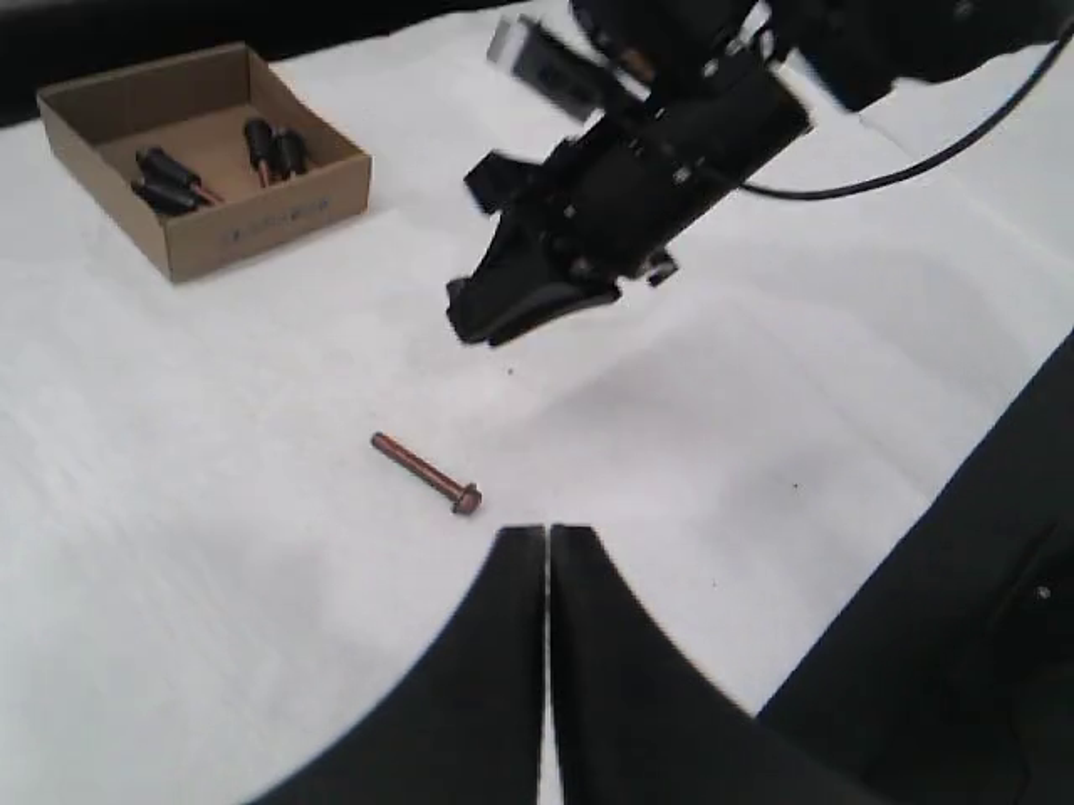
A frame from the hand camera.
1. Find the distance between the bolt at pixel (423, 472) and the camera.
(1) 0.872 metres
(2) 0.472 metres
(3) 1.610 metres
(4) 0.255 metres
2
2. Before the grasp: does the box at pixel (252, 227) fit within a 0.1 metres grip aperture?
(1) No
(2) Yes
1
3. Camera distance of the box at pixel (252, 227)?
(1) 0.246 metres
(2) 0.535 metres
2
